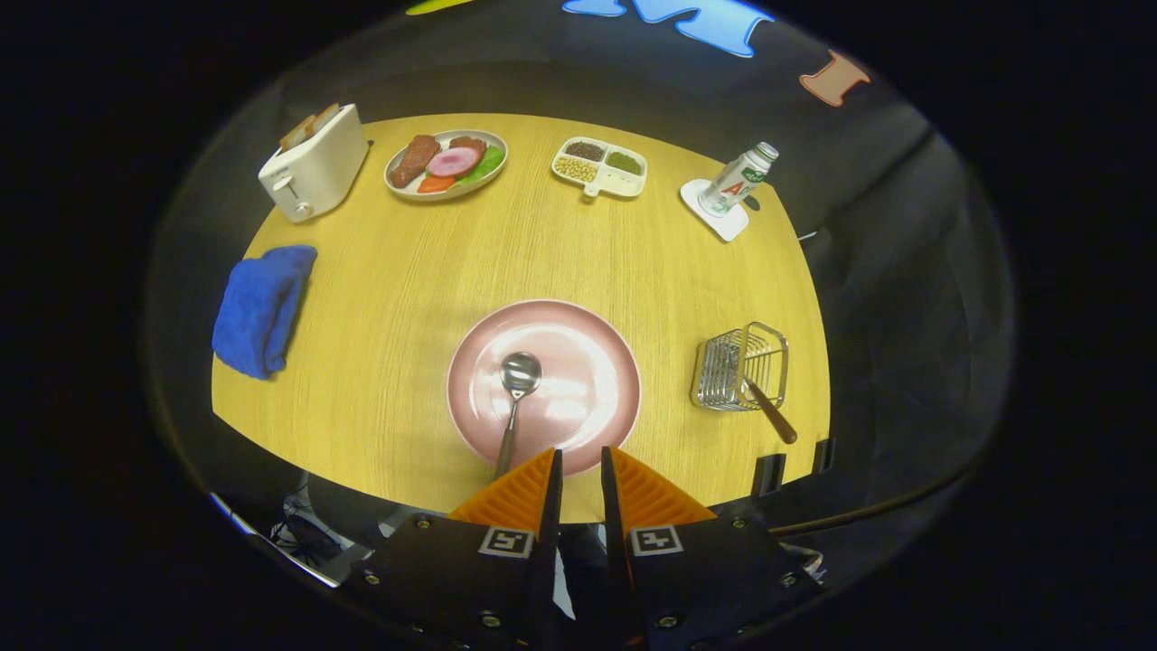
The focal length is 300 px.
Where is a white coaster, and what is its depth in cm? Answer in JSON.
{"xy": [729, 226], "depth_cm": 48.5}
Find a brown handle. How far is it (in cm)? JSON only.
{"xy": [771, 412], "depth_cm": 22.5}
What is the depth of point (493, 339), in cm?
30.8
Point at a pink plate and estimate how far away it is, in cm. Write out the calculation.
Location: (597, 362)
Endpoints: (448, 371), (640, 400)
Apparent span = sqrt((640 - 448)**2 + (400 - 371)**2) = 194 px
Real span ~ 20.7 cm
Distance from the camera = focal length * real span / apparent span = 300 * 20.7 / 194 = 32.0 cm
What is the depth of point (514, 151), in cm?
43.3
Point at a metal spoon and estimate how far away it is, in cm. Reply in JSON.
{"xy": [517, 390], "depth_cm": 29.7}
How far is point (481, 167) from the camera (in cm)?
37.0
